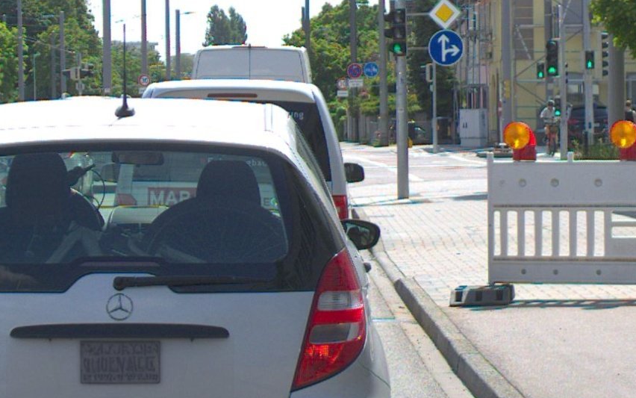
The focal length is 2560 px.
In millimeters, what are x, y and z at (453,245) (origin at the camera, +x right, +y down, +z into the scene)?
(1517, 518, 28795)

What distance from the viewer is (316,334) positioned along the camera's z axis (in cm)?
791

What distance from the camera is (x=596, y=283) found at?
19326 millimetres

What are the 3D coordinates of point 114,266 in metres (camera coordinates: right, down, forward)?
(-0.69, 0.22, 8.59)

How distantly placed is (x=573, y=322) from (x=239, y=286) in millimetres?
9603

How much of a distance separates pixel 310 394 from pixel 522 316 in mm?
10414

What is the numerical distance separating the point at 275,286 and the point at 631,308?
11.0 meters

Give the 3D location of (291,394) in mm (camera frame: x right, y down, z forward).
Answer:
(-81, 597, 7880)

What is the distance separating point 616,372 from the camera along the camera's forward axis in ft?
46.2

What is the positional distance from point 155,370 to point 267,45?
95.2ft

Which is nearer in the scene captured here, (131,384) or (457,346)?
(131,384)

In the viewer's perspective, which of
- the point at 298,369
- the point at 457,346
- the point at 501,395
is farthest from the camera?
the point at 457,346

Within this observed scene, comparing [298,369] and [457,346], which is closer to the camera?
[298,369]

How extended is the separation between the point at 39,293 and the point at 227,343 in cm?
61

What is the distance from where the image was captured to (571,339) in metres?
16.1

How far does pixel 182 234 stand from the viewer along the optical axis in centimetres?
880

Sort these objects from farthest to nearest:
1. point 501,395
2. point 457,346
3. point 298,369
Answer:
point 457,346, point 501,395, point 298,369

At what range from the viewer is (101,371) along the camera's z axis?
7.85m

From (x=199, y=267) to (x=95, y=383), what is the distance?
1.21m

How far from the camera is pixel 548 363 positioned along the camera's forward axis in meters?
14.6

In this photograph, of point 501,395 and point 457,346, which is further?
point 457,346

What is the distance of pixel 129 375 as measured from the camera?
7973mm

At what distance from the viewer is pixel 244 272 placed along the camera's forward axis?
7932 mm
